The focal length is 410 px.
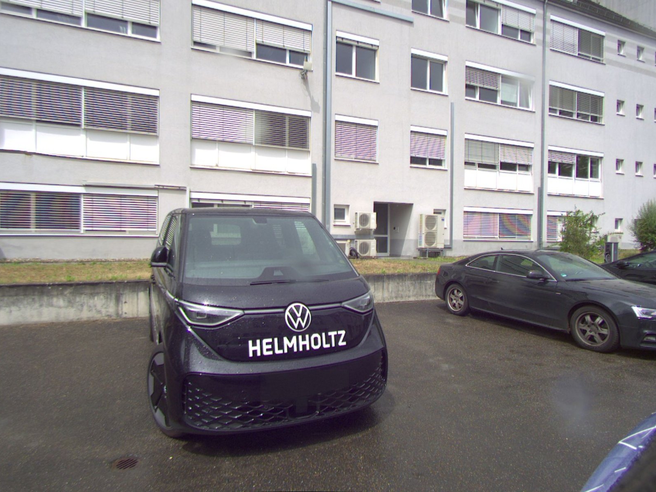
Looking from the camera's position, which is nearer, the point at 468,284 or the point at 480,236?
the point at 468,284

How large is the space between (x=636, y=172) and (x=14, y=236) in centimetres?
2846

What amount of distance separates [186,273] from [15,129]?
1155 centimetres

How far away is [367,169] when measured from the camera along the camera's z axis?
15.8 m

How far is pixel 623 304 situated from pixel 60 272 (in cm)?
1010

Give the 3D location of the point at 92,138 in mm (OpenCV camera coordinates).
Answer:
(-7142, -3124, 11910)

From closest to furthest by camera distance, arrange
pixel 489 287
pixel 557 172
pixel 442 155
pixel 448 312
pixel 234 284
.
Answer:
pixel 234 284 < pixel 489 287 < pixel 448 312 < pixel 442 155 < pixel 557 172

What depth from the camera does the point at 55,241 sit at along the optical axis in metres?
11.4

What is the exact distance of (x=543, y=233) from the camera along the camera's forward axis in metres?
20.0

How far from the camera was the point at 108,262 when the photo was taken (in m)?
10.8

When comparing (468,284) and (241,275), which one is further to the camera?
(468,284)

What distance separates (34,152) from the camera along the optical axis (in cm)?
1113

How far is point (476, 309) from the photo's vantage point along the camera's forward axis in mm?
8272

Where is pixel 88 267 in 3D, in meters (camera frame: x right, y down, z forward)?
(-5.94, 0.53, 9.78)

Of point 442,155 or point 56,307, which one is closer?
point 56,307

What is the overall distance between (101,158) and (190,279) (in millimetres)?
10842

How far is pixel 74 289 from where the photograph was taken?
6.96m

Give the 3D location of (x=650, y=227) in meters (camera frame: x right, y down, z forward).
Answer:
(13.75, -0.76, 18.23)

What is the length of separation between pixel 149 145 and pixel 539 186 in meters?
17.3

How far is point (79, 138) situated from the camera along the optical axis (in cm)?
1173

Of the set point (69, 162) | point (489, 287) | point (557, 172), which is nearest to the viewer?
point (489, 287)

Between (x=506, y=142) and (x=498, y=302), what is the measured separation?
45.0ft

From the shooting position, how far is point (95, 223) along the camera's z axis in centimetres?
1186
